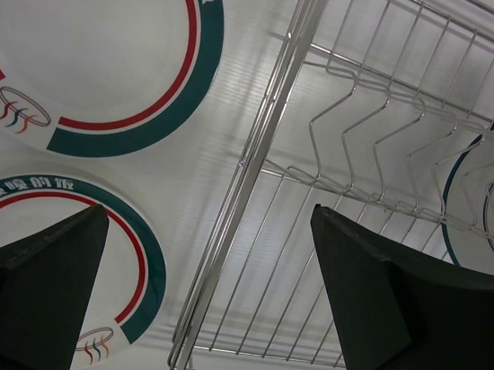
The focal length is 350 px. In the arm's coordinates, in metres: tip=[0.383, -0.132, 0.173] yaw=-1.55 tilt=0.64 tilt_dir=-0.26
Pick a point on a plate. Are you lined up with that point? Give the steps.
Plate: pixel (87, 53)
Where the gripper would land if lowered straight down: (176, 141)
Error right in the picture ≈ -0.066 m
Error up in the picture ≈ 0.072 m
Picture right, in the arm's axes = (cos(yaw), sin(yaw)) = (cos(-1.55), sin(-1.55)) = (0.021, -1.000)
Picture up, in the arm's axes = (-sin(yaw), cos(yaw)) = (1.000, 0.021)
Move = error right * picture right + error up * picture up = -0.066 * (0.021, -1.000) + 0.072 * (1.000, 0.021) = (0.071, 0.068) m
New position = tip + move = (0.383, -0.132) + (0.071, 0.068) = (0.454, -0.064) m
Distance to move = sqrt(0.071^2 + 0.068^2) = 0.098 m
Lined up (within 0.02 m)? 0.098 >= 0.02, so no
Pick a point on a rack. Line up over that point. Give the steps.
Rack: pixel (398, 104)
Where the gripper would land if lowered straight down: (176, 141)
Error right in the picture ≈ 0.208 m
Error up in the picture ≈ 0.028 m
Picture right, in the arm's axes = (cos(yaw), sin(yaw)) = (cos(-1.55), sin(-1.55)) = (0.021, -1.000)
Picture up, in the arm's axes = (-sin(yaw), cos(yaw)) = (1.000, 0.021)
Move = error right * picture right + error up * picture up = 0.208 * (0.021, -1.000) + 0.028 * (1.000, 0.021) = (0.032, -0.207) m
New position = tip + move = (0.383, -0.132) + (0.032, -0.207) = (0.415, -0.339) m
Distance to move = sqrt(0.032^2 + (-0.207)^2) = 0.209 m
Lined up already (within 0.02 m)? 0.209 >= 0.02, so no
